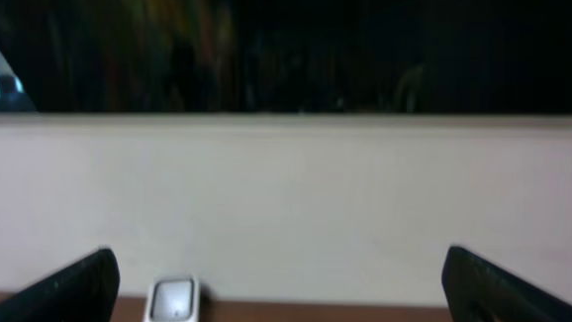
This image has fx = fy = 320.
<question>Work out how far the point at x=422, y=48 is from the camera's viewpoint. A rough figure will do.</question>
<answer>roughly 559 mm</answer>
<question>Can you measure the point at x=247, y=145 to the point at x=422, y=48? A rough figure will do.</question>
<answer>roughly 349 mm</answer>
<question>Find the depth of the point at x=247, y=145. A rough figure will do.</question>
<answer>roughly 586 mm</answer>
